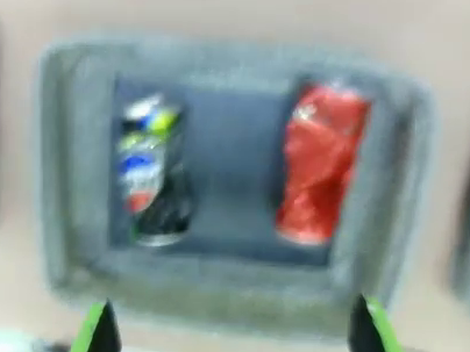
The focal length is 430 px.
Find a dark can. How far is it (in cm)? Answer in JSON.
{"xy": [152, 178], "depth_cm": 32.7}
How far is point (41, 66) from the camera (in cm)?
27.1
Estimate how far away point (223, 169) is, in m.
0.36
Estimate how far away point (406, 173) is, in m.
0.29
